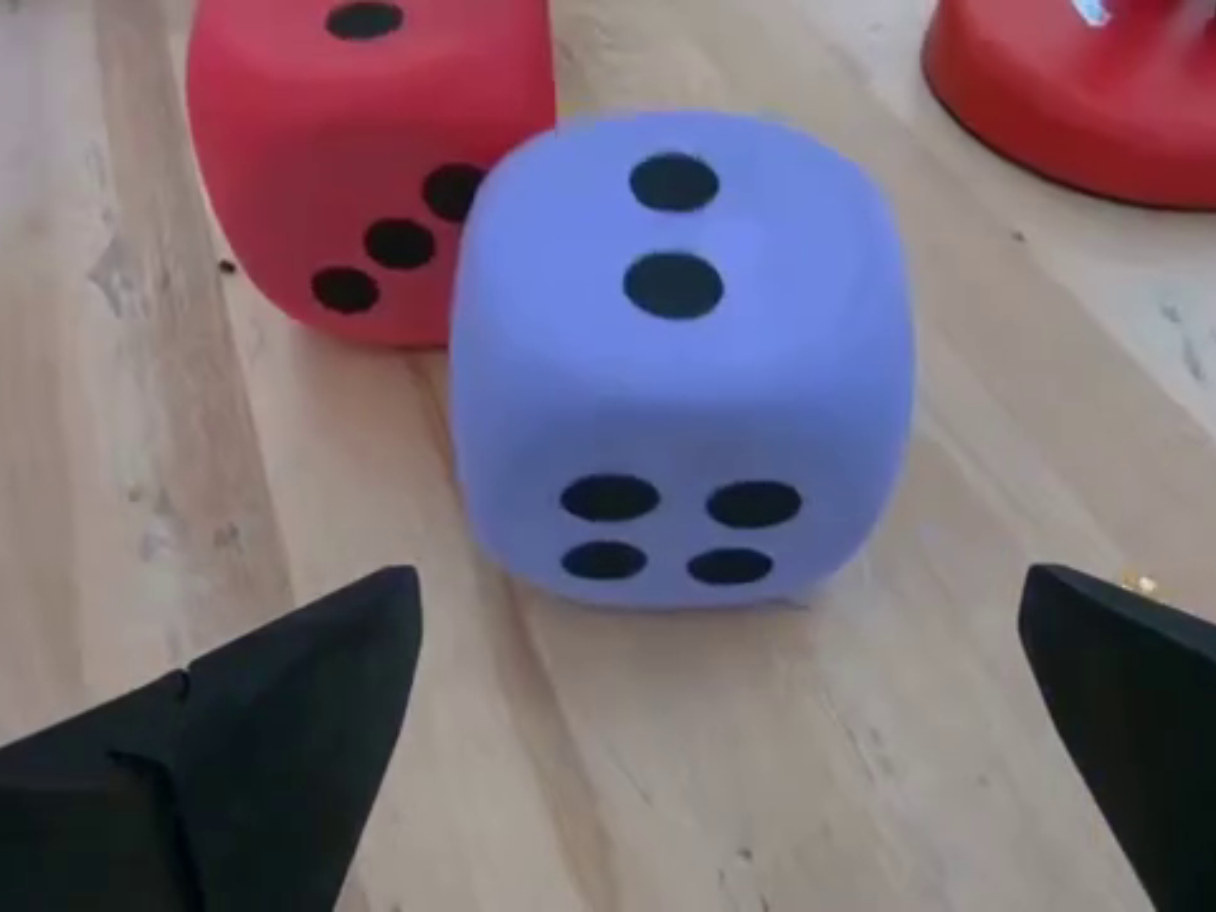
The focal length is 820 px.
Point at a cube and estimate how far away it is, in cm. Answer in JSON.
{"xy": [682, 328], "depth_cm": 13.2}
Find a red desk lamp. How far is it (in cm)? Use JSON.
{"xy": [1174, 102], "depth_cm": 26.1}
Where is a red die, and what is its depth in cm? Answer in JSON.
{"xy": [363, 100], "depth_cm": 16.7}
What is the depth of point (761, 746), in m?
0.175
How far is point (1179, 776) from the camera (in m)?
0.079
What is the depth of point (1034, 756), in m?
0.176
